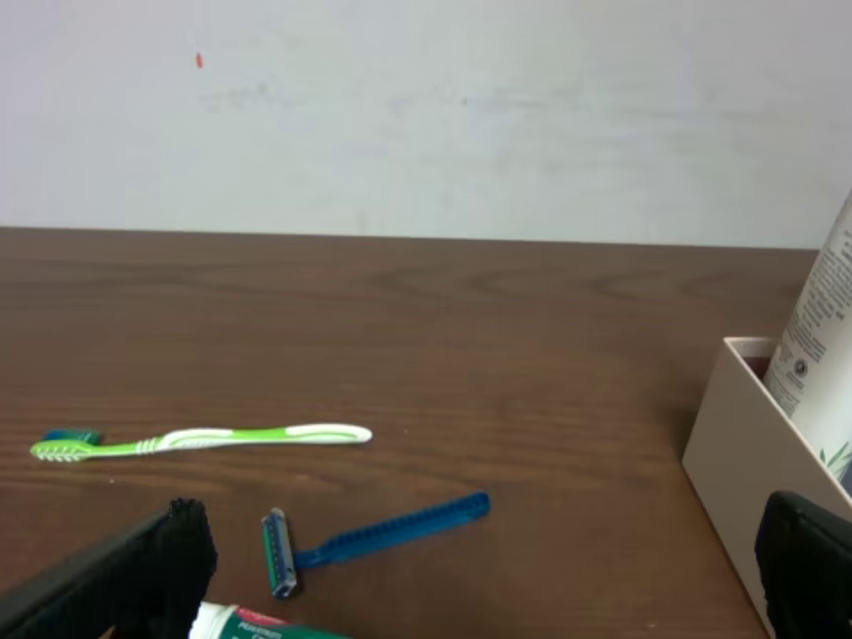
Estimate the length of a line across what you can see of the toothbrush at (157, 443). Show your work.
True span ≈ 19.2 cm
Endpoints: (32, 446), (369, 438)
Span in the image = √((369 - 32)² + (446 - 438)²) = 337 px
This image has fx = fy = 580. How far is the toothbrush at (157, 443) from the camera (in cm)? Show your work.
Depth = focal length · true span / span in the image = 580 · 19.2 / 337 = 33.0 cm
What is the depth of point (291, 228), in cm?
60.7
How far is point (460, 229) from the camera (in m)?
0.62
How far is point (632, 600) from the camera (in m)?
0.27
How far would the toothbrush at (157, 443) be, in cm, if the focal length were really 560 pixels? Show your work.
Depth = focal length · true span / span in the image = 560 · 19.2 / 337 = 31.9 cm
